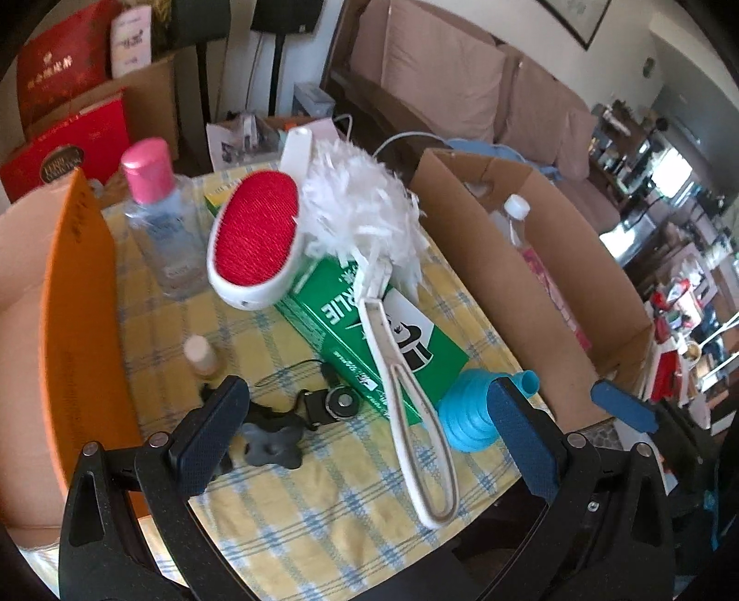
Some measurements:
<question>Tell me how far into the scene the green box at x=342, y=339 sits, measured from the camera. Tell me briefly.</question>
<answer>The distance from the camera to the green box at x=342, y=339 is 6.7 in.</answer>
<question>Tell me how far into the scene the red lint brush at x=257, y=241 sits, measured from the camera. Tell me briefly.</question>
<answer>The distance from the camera to the red lint brush at x=257, y=241 is 6.4 in.</answer>
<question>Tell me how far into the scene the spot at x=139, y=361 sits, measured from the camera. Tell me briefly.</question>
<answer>The distance from the camera to the spot at x=139, y=361 is 6.5 in.</answer>
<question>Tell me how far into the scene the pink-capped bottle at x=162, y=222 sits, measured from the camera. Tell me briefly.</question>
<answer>The distance from the camera to the pink-capped bottle at x=162, y=222 is 5.7 in.</answer>
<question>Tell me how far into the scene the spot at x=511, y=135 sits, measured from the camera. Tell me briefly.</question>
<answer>The distance from the camera to the spot at x=511, y=135 is 40.6 in.</answer>
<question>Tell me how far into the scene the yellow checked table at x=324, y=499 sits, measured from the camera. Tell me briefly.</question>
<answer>The distance from the camera to the yellow checked table at x=324, y=499 is 6.0 in.</answer>
